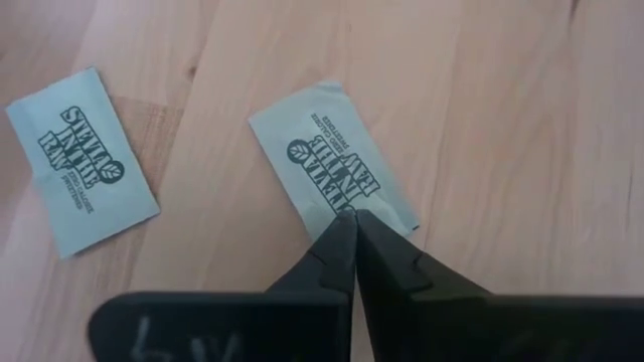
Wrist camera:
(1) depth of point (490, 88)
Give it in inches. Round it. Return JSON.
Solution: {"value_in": 4}
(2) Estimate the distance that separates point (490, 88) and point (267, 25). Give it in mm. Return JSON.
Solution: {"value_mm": 79}
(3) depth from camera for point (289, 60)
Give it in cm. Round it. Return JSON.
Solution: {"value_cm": 11}
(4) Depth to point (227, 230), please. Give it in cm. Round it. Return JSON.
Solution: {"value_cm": 10}
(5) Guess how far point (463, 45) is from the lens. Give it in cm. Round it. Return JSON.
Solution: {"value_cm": 11}
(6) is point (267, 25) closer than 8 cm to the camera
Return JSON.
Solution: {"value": false}
